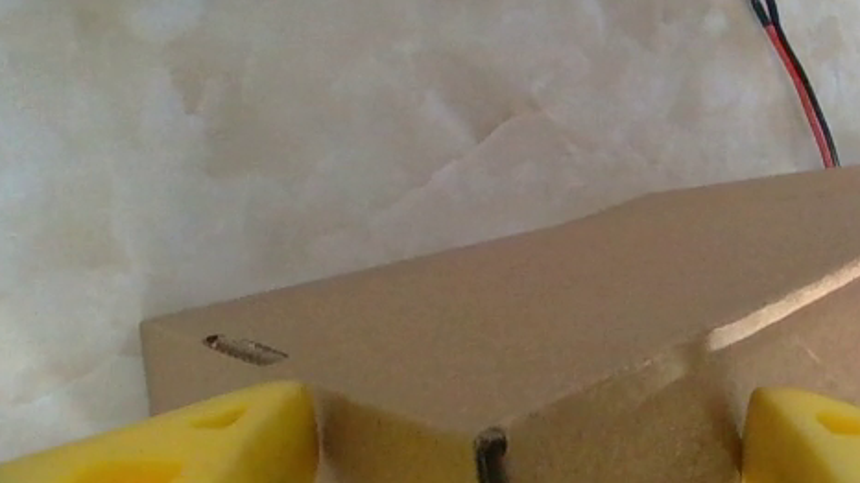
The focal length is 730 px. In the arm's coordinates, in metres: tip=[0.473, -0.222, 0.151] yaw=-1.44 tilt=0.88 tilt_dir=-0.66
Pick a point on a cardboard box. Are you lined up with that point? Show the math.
Cardboard box: at (532, 395)
Where the gripper would land if lowered vertically: (529, 422)
Offset right in the image ≈ -0.010 m
Offset up in the image ≈ 0.006 m
Image right, in the arm's axes = (cos(yaw), sin(yaw)) = (cos(-1.44), sin(-1.44)) = (0.130, -0.991)
Image up, in the arm's axes = (-sin(yaw), cos(yaw)) = (0.991, 0.130)
Move = offset right × image right + offset up × image up = -0.010 × (0.130, -0.991) + 0.006 × (0.991, 0.130) = (0.005, 0.011) m
Target = tip + move = (0.473, -0.222) + (0.005, 0.011) = (0.478, -0.211) m
Distance to move = √(0.005² + 0.011²) = 0.012 m
Lined up (within 0.02 m)? 0.012 < 0.02, so yes
